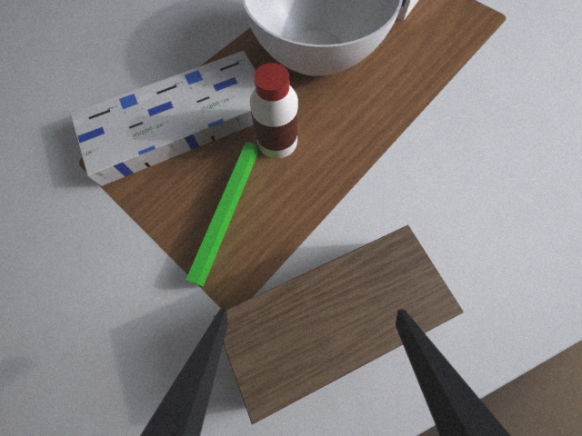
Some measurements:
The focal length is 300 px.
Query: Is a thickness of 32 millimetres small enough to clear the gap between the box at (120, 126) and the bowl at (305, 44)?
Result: nope
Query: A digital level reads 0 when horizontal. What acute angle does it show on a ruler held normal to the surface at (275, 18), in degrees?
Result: 40 degrees
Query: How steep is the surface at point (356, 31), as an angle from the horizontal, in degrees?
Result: 46 degrees
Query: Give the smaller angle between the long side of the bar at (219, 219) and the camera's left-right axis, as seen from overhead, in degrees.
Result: 72 degrees
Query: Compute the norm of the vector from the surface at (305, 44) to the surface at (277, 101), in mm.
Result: 72 millimetres
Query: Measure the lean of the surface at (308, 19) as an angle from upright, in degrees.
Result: 47 degrees
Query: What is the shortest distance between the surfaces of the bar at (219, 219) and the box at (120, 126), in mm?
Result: 30 millimetres
